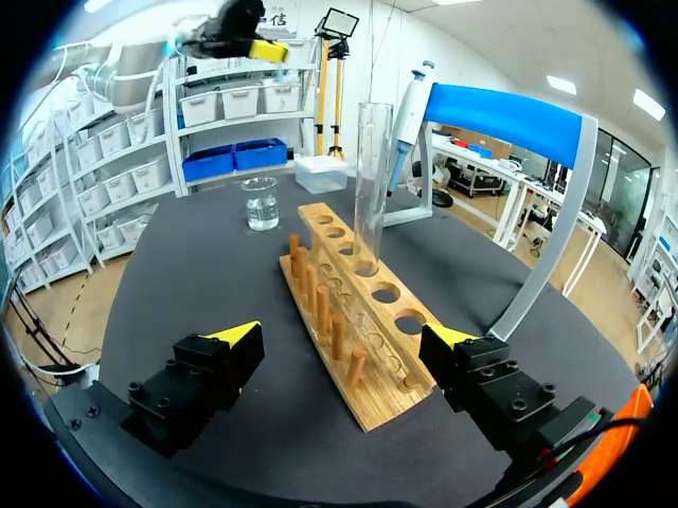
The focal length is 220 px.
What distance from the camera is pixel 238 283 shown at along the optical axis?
273 mm

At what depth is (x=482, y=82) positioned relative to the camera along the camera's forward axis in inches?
104.42

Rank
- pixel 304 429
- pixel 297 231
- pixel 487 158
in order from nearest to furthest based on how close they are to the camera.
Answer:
1. pixel 304 429
2. pixel 297 231
3. pixel 487 158

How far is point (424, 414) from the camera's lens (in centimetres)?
14.5

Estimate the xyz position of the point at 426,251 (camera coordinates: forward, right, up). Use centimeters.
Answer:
(34.9, 13.5, -0.7)

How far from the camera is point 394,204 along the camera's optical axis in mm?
500

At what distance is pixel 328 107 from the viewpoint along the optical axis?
6.553 ft

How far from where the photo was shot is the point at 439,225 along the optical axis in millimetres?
426

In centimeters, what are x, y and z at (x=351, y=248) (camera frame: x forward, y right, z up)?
(20.8, 0.7, -0.1)

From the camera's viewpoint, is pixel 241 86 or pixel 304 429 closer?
pixel 304 429

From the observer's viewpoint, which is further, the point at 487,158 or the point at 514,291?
the point at 487,158

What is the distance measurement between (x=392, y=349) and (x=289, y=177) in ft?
1.92

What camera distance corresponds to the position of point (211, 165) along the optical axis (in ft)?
4.50

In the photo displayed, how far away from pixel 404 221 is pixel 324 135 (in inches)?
82.45

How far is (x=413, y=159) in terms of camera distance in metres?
2.74

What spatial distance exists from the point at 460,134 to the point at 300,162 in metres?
3.06

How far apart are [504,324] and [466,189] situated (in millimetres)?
3255

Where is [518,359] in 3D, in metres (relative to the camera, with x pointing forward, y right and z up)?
(0.174, 0.203, -0.130)

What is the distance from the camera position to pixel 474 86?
2.64 metres

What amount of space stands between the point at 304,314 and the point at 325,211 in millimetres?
121

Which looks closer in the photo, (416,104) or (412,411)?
(412,411)

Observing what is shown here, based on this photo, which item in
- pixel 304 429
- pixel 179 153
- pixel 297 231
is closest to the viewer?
pixel 304 429

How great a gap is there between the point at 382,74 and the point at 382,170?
2.80m
